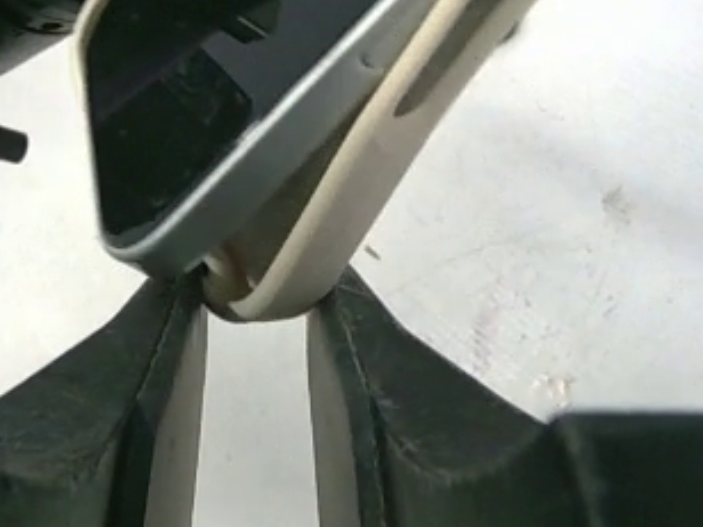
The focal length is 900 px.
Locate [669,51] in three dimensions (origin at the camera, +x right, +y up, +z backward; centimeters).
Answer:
(16.6, 11.1, -47.3)

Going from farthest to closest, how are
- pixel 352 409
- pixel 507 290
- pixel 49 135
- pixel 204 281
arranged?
pixel 49 135, pixel 507 290, pixel 204 281, pixel 352 409

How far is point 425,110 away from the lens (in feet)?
0.32

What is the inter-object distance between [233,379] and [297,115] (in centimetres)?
41.2

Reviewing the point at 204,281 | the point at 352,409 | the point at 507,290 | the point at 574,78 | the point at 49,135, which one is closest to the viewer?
the point at 352,409

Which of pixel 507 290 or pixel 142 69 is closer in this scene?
pixel 142 69

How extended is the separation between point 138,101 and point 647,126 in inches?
15.14

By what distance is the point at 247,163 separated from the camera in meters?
0.10

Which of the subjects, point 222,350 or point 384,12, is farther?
point 222,350

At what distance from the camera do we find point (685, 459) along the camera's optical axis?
0.114 feet

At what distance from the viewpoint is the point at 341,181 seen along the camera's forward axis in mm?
100

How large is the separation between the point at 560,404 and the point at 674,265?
0.275 ft

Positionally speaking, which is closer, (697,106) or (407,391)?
(407,391)

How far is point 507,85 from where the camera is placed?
0.50m

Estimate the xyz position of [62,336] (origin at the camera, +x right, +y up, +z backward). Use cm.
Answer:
(-17.9, -4.5, -55.4)

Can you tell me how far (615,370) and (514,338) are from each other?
0.158ft

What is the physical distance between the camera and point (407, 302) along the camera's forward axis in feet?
1.56

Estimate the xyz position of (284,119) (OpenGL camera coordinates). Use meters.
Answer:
(-0.007, 0.016, -0.096)

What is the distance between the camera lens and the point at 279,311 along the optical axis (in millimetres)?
117

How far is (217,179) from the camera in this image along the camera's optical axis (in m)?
0.10

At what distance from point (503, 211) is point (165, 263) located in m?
0.38

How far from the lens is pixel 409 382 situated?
0.09 meters
